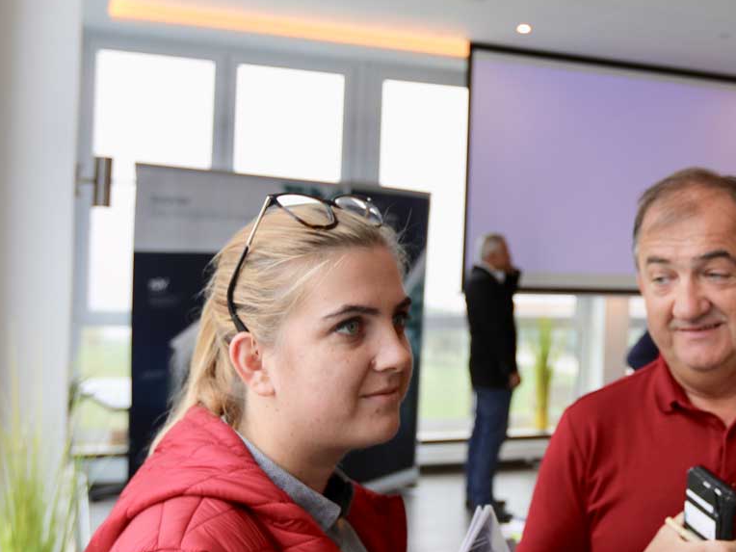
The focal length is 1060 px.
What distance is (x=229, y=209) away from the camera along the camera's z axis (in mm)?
4007

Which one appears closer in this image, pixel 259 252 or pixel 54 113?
pixel 259 252

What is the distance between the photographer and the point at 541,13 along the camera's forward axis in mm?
7427

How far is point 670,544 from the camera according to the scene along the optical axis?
1.46m

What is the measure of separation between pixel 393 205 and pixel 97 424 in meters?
4.28

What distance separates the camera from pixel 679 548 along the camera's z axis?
1.44 metres

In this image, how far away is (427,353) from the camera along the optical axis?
9260 millimetres

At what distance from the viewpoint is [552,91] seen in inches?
343

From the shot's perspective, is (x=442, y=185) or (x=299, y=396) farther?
(x=442, y=185)

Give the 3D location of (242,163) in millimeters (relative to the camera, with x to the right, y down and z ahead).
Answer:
(-967, -913, 8939)

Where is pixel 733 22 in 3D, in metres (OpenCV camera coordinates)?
(2.59, -1.81, 7.25)

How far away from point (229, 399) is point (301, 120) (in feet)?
25.3

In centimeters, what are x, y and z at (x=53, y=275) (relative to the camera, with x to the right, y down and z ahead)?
(-102, -1, 385)

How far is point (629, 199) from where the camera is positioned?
29.1 ft

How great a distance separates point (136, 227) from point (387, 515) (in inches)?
103

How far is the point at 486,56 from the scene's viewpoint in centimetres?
853

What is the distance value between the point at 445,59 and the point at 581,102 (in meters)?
1.21

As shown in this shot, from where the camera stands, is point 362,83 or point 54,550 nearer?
point 54,550

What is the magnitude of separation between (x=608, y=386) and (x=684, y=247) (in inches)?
10.7

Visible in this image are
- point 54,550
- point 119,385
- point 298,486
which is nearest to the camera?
point 298,486

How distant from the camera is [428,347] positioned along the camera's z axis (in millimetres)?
9399

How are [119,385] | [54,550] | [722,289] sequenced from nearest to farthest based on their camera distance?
[722,289] → [54,550] → [119,385]

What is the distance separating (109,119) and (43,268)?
5.09 metres
